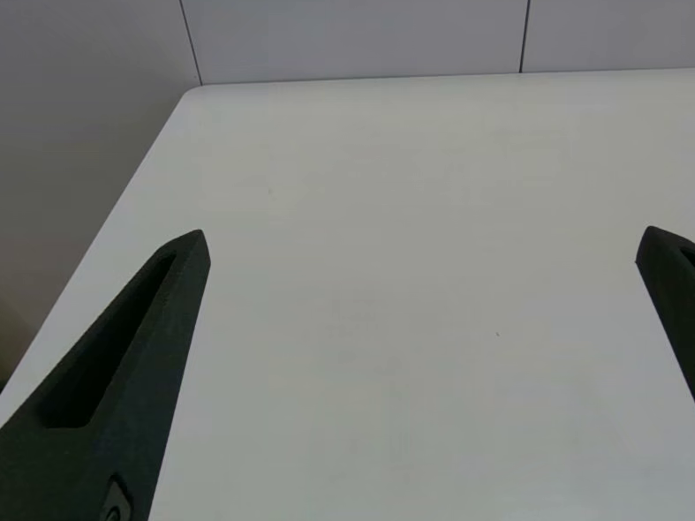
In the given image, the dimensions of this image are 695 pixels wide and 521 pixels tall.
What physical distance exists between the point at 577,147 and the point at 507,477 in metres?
0.37

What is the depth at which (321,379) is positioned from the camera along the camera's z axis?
363mm

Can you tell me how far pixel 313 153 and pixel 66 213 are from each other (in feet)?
1.64

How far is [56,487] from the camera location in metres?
0.07

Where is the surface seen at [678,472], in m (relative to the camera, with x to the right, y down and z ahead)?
(0.179, 0.115, 0.292)

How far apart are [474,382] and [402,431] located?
5.7 cm

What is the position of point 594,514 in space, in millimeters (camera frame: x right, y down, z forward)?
(127, 131, 281)

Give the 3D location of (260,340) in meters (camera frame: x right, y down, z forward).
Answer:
(-0.058, 0.055, 0.394)

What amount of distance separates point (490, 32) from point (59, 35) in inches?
20.18

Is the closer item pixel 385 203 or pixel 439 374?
pixel 439 374

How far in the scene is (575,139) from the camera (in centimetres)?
56.4

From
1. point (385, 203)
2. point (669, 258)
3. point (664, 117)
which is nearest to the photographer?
point (669, 258)

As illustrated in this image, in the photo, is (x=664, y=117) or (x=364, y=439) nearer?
(x=364, y=439)

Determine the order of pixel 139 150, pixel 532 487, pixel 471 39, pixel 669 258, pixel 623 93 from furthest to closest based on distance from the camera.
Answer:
pixel 139 150, pixel 471 39, pixel 623 93, pixel 532 487, pixel 669 258

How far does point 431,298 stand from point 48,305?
2.852 ft

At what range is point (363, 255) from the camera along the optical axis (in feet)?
1.49

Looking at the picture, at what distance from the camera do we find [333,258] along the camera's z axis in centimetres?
45.2

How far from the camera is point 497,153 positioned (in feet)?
1.82

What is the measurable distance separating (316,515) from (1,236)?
33.44 inches

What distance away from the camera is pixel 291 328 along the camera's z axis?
40.0cm

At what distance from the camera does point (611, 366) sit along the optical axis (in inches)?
13.74

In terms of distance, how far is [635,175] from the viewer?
0.51 m

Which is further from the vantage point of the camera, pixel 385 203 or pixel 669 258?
pixel 385 203
